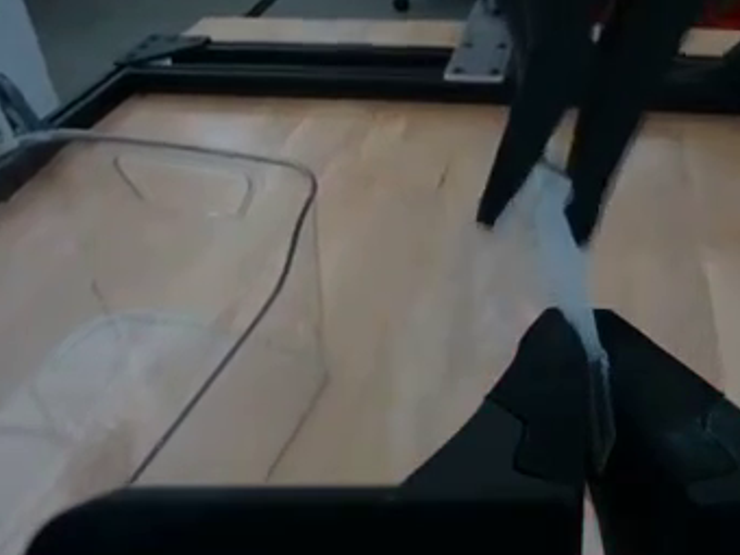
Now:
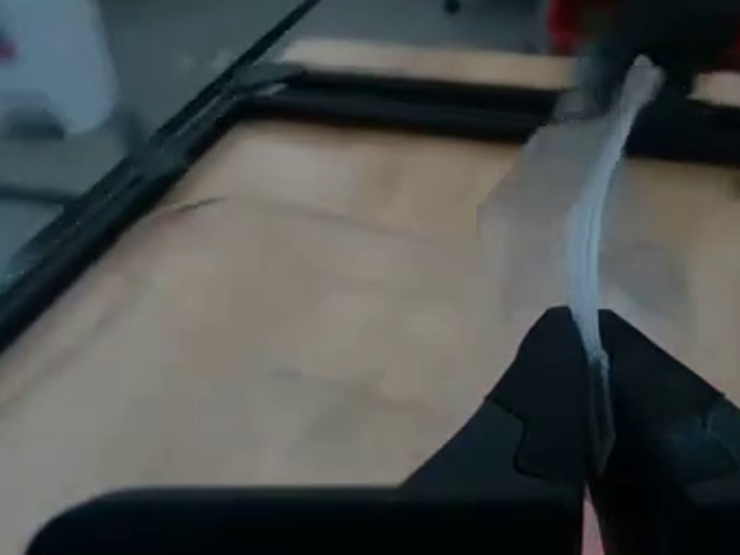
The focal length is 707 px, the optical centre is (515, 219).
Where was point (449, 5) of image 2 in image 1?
[399, 3]
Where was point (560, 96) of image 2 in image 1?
[451, 55]
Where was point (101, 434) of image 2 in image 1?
out of view
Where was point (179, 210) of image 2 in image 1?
[63, 179]
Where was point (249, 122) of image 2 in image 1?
[142, 96]
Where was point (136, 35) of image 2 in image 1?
[80, 51]
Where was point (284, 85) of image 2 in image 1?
[174, 58]
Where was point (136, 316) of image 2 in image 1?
[7, 277]
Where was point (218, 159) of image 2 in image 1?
[108, 132]
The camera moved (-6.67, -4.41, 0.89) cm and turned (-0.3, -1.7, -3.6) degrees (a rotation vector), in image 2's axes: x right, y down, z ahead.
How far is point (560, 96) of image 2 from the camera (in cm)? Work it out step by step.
Match in image 1: (451, 55)
Lens distortion: small
Without the rotation = (451, 55) rotated by (0.3, 1.7, 3.6) degrees = (483, 48)
Disparity in x = 483 - 560 = -77 px
Pixels from centre = 483 - 515 = -32 px
Depth = (focal length · move right - pixels from centre · move ahead) / disparity = (707 · (-6.67) - (-32) · 0.89) / (-77) = (-4715.69 - (-28.48)) / (-77) = -4687.21 / (-77) = 60.9 cm
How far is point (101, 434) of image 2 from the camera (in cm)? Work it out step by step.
Match in image 1: out of view, so can't triangulate
Depth by eye ≈ 35.2 cm
